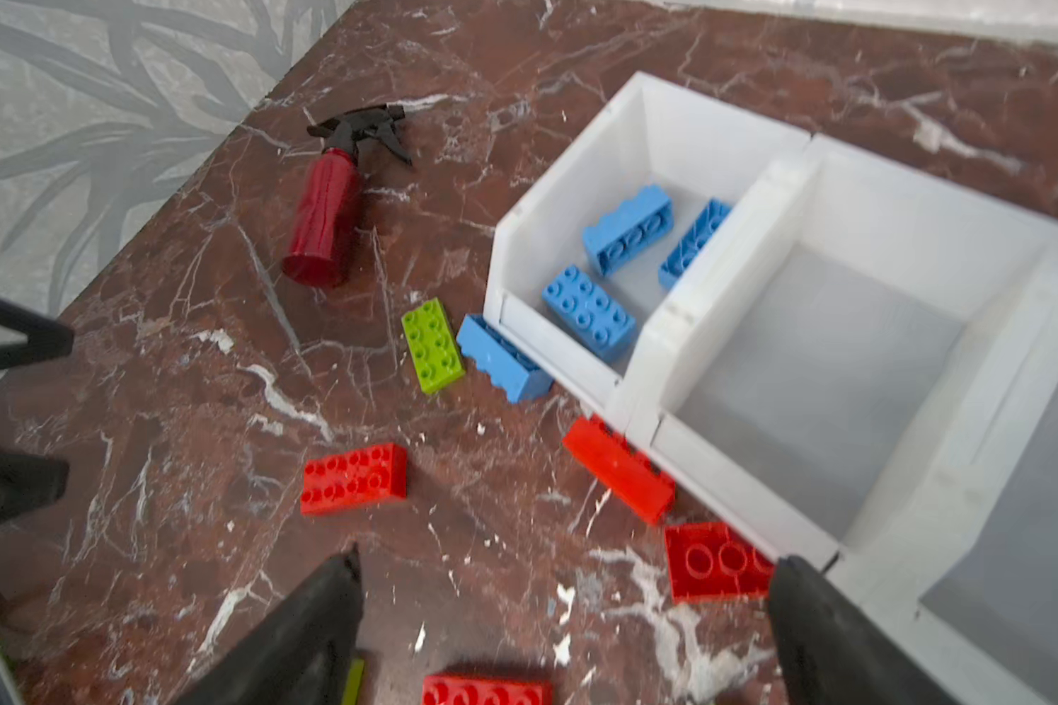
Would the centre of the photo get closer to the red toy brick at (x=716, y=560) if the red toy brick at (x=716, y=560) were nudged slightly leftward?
yes
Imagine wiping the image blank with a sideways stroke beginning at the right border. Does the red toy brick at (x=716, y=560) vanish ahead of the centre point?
yes
